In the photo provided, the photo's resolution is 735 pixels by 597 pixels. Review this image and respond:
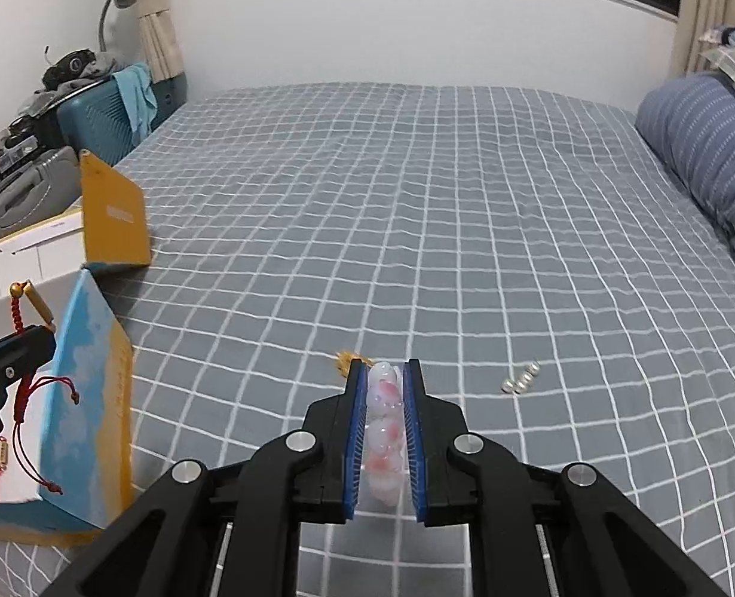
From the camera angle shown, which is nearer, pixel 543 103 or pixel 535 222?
pixel 535 222

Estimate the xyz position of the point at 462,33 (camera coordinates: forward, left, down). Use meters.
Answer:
(0.825, -0.260, -0.754)

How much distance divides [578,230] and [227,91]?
111.5 centimetres

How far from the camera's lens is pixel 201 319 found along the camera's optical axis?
38.5 cm

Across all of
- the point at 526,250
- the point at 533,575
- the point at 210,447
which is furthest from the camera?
the point at 526,250

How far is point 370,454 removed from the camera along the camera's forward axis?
116 mm

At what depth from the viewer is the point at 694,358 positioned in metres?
0.290

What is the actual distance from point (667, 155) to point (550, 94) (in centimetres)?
39.6

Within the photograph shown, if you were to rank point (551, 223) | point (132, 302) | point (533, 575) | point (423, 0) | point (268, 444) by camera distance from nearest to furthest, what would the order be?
point (533, 575), point (268, 444), point (132, 302), point (551, 223), point (423, 0)

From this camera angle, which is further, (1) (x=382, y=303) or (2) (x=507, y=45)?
(2) (x=507, y=45)

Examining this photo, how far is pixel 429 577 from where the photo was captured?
0.645 ft

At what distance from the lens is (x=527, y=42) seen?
799 millimetres

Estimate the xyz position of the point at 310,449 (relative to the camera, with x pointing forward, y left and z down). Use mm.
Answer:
(76, 13, 33)

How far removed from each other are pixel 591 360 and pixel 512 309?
0.105 metres

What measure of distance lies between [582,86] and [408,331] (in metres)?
1.022

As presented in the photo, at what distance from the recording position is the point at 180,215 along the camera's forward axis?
584 mm

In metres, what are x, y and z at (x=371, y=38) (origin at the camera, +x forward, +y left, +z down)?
(0.882, -0.001, -0.756)

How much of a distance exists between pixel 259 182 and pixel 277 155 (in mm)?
128

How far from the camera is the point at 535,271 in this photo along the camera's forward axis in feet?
1.413

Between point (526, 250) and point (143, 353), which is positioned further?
point (526, 250)

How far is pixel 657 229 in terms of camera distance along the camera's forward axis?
0.495 meters

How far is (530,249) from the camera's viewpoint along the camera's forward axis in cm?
46.8

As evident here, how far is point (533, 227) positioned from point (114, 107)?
44.16 inches
